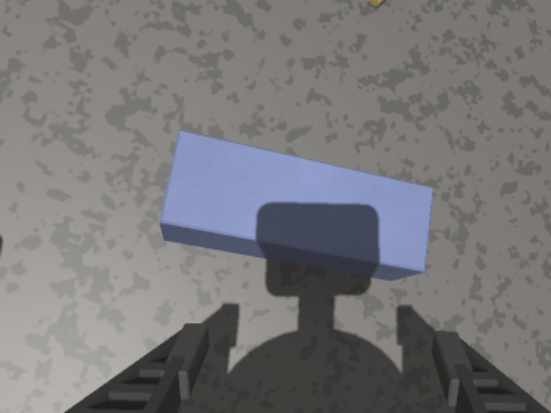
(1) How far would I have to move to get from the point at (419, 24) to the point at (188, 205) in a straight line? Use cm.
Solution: approx. 15.5 cm
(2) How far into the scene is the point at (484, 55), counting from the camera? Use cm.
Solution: approx. 26.3 cm
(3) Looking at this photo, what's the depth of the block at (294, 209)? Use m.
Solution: approx. 0.190 m
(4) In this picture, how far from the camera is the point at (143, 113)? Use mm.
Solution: approx. 228 mm
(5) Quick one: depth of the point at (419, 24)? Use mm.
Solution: approx. 260 mm
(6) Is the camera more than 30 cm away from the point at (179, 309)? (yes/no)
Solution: no
